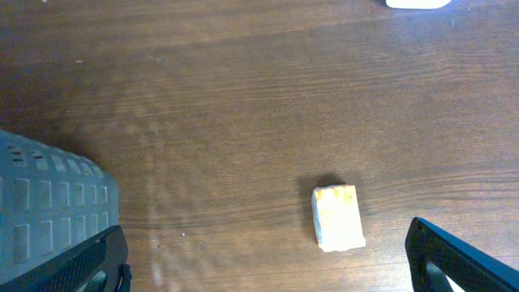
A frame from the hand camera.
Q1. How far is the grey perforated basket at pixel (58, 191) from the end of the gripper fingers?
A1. about 23.5 centimeters

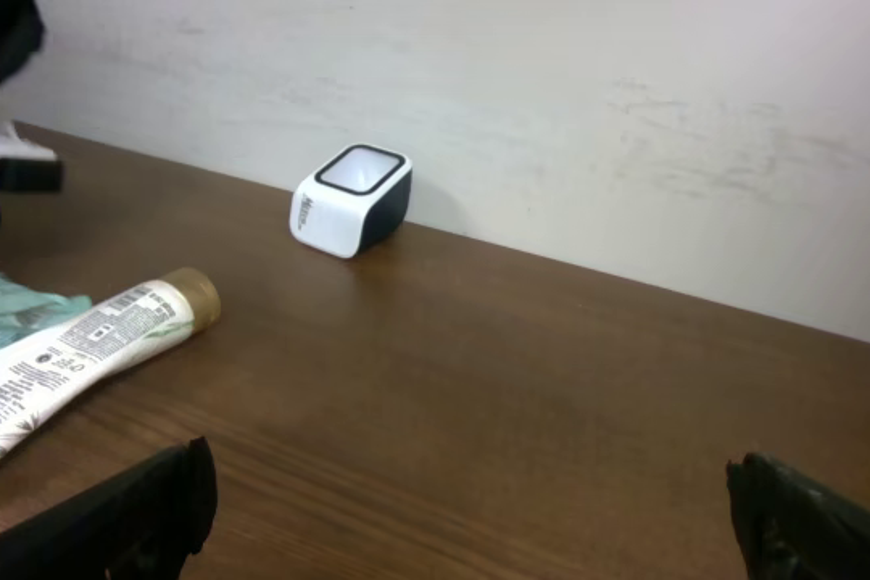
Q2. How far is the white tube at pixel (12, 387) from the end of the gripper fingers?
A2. about 29.3 centimeters

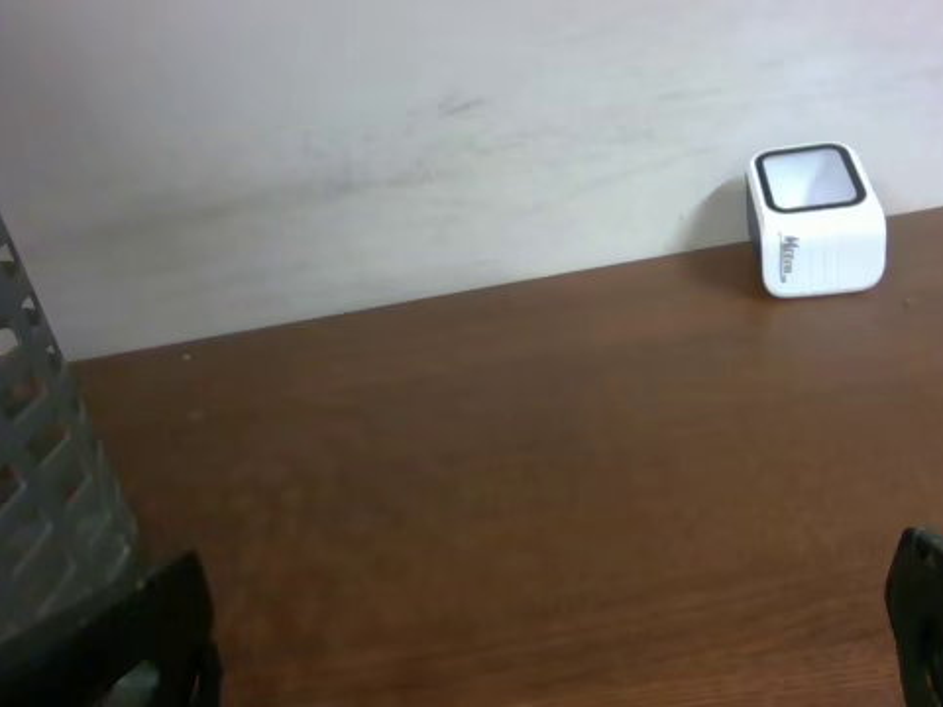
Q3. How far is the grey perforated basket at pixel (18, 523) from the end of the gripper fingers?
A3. about 24.9 centimeters

